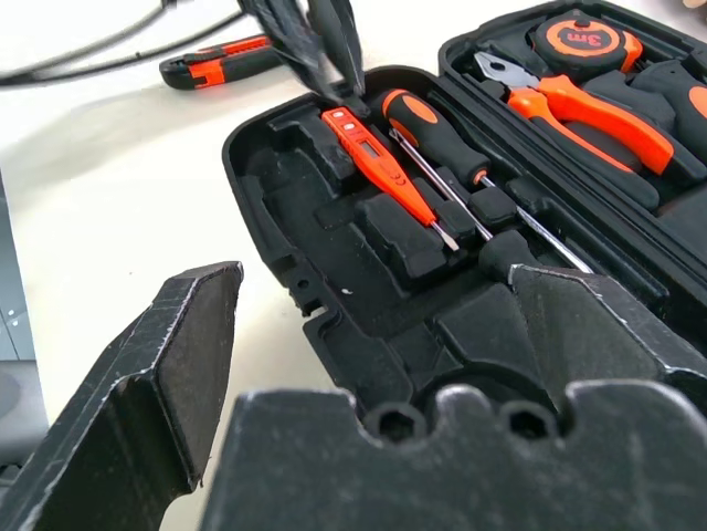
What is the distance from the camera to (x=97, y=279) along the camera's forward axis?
0.24 m

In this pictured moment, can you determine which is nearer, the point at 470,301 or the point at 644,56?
the point at 470,301

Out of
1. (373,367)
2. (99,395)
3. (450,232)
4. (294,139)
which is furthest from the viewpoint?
(294,139)

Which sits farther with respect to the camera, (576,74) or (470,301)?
(576,74)

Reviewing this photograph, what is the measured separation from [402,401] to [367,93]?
0.646ft

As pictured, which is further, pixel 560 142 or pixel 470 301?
pixel 560 142

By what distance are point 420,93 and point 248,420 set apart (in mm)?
263

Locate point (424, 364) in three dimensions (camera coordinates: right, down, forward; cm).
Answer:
(3.0, 4.0, 17.4)

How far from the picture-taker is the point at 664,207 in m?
0.21

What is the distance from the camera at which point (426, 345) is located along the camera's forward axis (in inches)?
7.07

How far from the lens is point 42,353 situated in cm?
21.6

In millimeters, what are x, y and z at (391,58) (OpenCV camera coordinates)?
(30, -150, 315)

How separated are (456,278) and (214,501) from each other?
0.18m

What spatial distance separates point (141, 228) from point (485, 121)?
0.21 m

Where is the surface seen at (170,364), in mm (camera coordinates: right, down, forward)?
(-26, 15, 64)

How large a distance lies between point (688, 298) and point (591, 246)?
0.139 feet

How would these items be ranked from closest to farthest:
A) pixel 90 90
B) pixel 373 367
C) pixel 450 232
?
pixel 373 367 < pixel 450 232 < pixel 90 90

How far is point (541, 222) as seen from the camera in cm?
21.4

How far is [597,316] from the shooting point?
0.231 feet

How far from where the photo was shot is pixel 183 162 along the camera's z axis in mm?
284

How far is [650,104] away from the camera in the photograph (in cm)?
24.2

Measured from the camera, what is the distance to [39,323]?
0.23m

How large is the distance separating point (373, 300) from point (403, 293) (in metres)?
0.01
